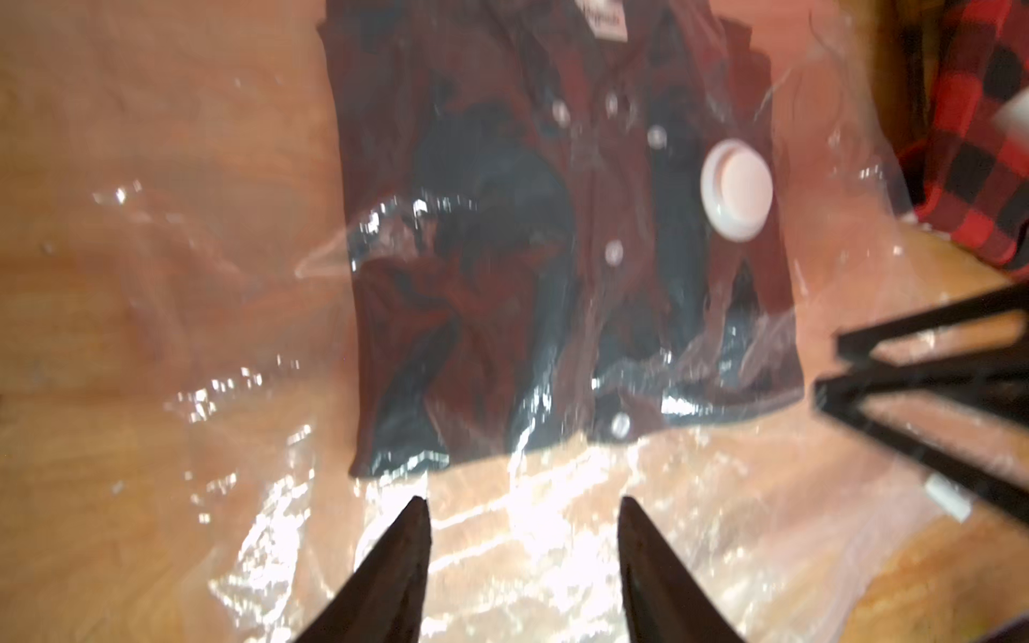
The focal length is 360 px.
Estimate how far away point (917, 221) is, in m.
0.31
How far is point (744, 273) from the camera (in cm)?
21.3
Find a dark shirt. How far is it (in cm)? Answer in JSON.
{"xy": [559, 304], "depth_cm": 17.4}
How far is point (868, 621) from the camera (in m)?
0.27
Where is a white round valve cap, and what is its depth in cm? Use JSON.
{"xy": [737, 188], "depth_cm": 19.4}
